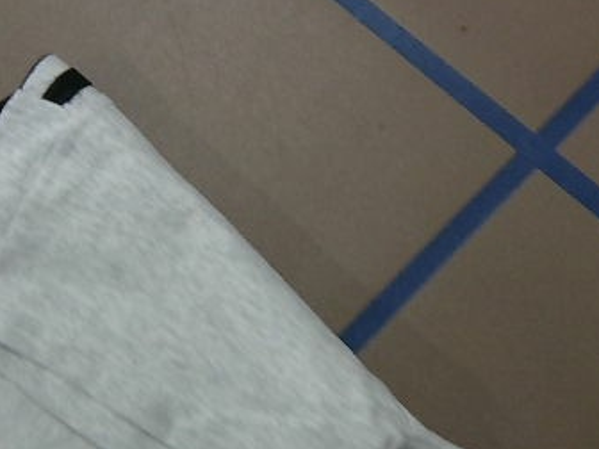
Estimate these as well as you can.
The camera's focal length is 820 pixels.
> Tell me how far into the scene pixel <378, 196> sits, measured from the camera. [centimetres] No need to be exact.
Roughly 33cm.
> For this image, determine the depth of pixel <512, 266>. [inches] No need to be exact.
Roughly 12in.
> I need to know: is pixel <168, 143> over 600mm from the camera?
No
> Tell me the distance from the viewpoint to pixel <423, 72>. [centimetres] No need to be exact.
Estimated at 34cm.
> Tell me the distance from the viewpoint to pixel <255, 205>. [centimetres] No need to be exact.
33cm, roughly.
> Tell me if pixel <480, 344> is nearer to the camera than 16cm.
No
